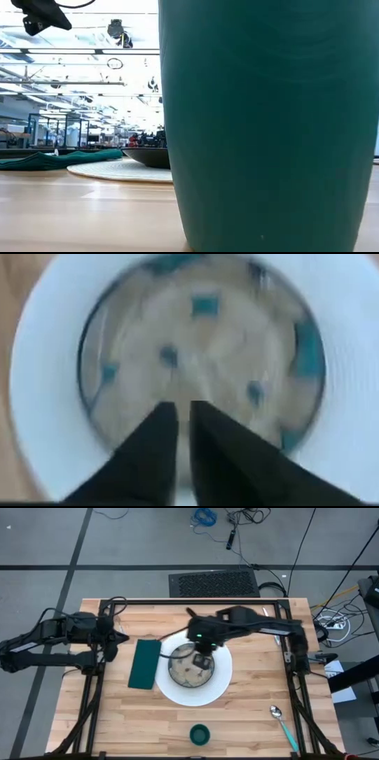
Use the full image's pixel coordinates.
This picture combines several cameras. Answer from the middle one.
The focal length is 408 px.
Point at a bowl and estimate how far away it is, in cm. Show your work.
Location: (202, 352)
Endpoints: (81, 396), (316, 325)
Size in the image = sqrt((316 - 81)**2 + (396 - 325)**2) = 245 px
Physical size ~ 21.3 cm
Distance = focal length * physical size / size in the image = 408 * 21.3 / 245 = 35.5 cm
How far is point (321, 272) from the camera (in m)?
0.38
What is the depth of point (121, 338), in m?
0.38
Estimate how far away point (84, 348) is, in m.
0.37
